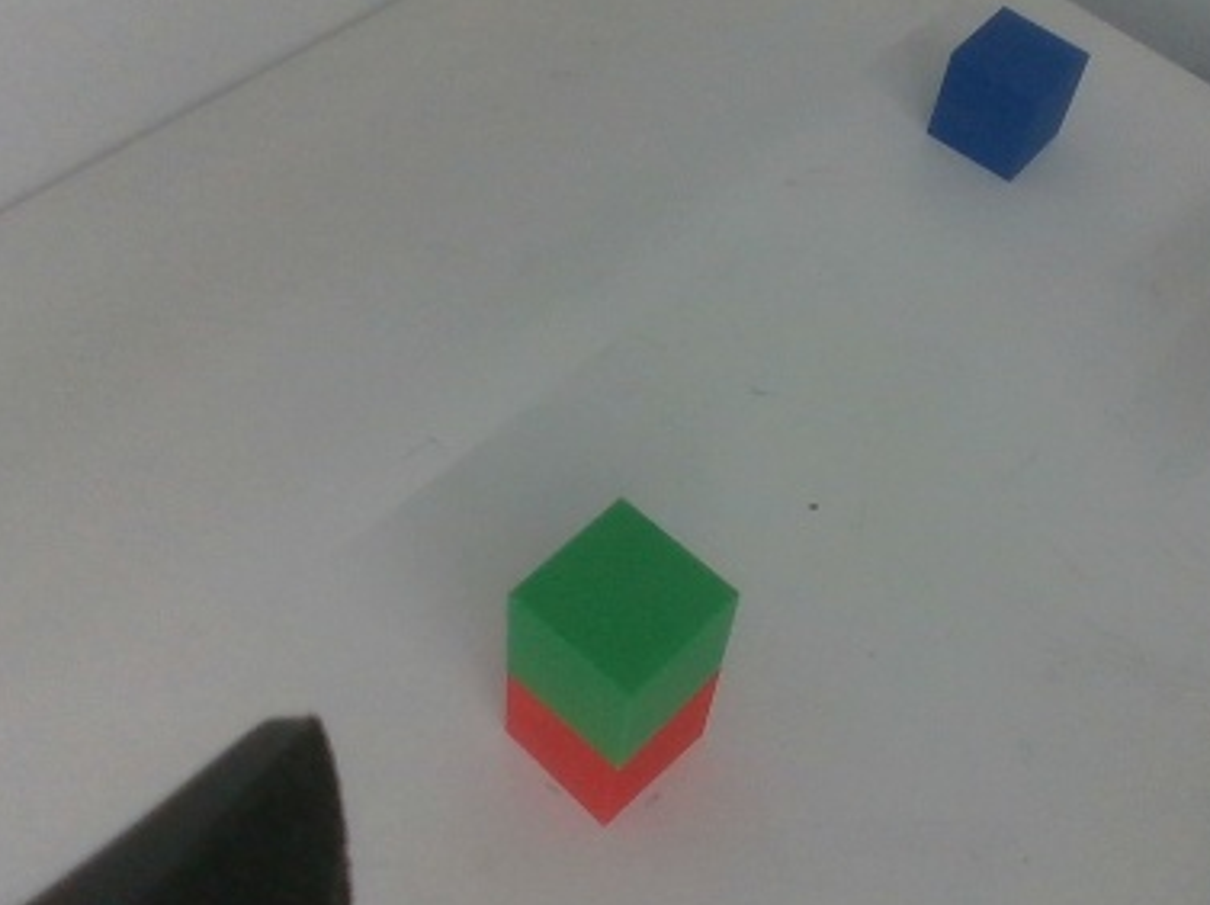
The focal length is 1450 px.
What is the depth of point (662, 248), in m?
0.707
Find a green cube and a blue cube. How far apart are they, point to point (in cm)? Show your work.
Green cube: pixel (621, 614), depth: about 41.8 cm
Blue cube: pixel (1012, 75), depth: about 71.4 cm
Difference across the image: about 28.4 cm
Depth difference = 71.4 - 41.8 = 29.6 cm
Straight-line distance = sqrt(difference across the image^2 + depth difference^2) = sqrt(28.4^2 + 29.6^2) = 41.0 cm
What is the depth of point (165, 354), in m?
0.626
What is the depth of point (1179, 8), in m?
0.896
